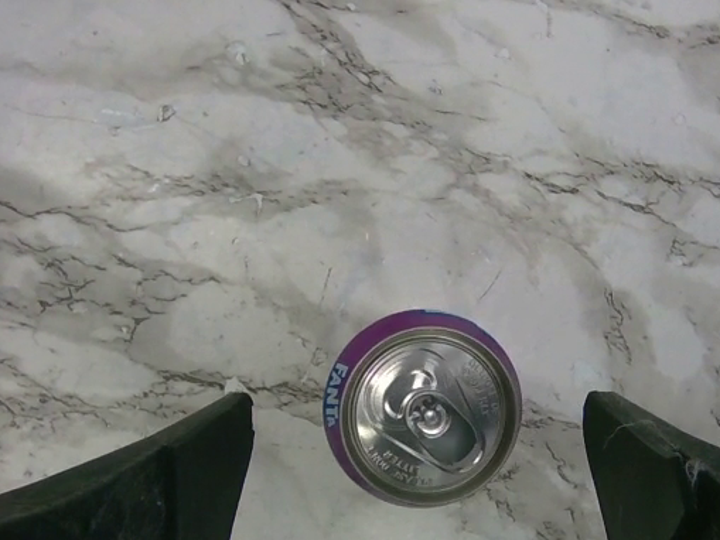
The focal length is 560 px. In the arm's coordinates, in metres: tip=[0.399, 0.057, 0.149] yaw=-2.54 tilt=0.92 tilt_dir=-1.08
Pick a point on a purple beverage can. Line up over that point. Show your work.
Purple beverage can: at (423, 405)
Where the gripper would land: (412, 396)
Error right in the picture ≈ 0.003 m
Error up in the picture ≈ -0.002 m
Picture right, in the arm's axes = (cos(yaw), sin(yaw)) = (cos(-2.54), sin(-2.54)) = (-0.824, -0.566)
Picture up, in the arm's axes = (-sin(yaw), cos(yaw)) = (0.566, -0.824)
Move = error right * picture right + error up * picture up = 0.003 * (-0.824, -0.566) + (-0.002) * (0.566, -0.824) = (-0.004, 0.000) m
Goal = tip + move = (0.399, 0.057) + (-0.004, 0.000) = (0.395, 0.057) m
Length of the move = sqrt((-0.004)^2 + 0.000^2) = 0.004 m
Lined up to begin with (within 0.02 m)? 0.004 < 0.02, so yes
